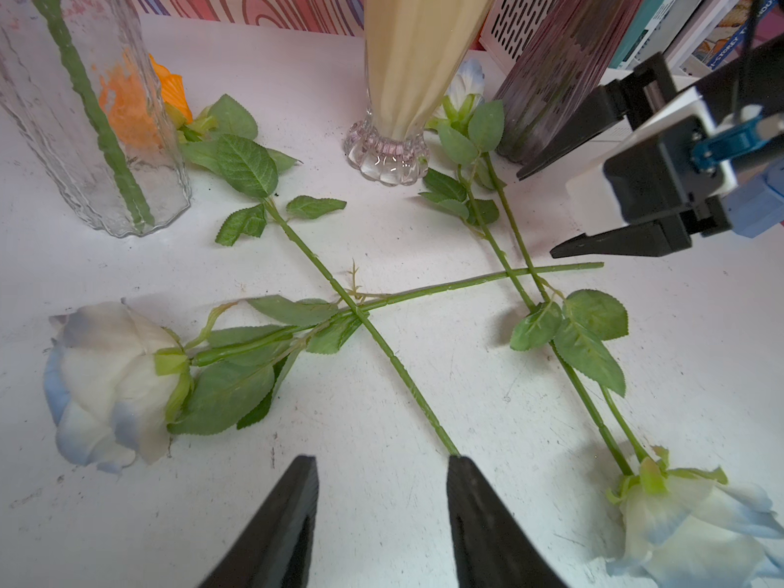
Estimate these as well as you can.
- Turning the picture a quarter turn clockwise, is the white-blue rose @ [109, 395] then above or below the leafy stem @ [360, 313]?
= above
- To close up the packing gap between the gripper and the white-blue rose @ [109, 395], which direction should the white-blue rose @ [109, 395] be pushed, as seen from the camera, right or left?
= right
